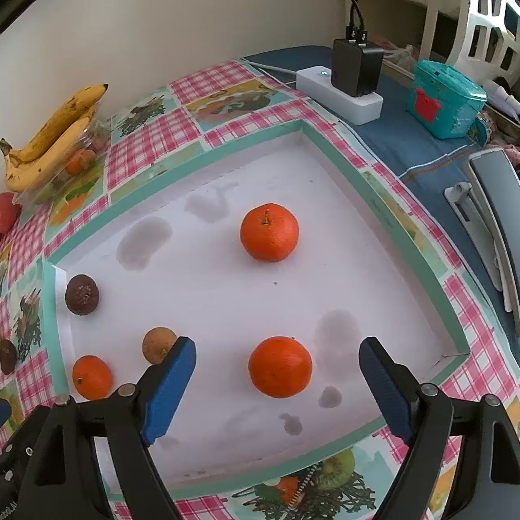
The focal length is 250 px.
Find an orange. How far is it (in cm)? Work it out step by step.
Position in the image: (269, 233)
Edge pixels: (240, 233), (298, 233)
Apparent size = 298 − 240 = 58 px
Actual size ≈ 3.8 cm
Depth = focal length × actual size / apparent size = 250 × 3.8 / 58 = 16.4 cm
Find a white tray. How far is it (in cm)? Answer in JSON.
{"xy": [347, 286], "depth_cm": 16.4}
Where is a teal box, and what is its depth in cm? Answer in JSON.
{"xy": [444, 100], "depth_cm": 17.1}
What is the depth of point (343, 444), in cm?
11.1
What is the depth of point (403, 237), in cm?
14.8
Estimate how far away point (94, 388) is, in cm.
12.8
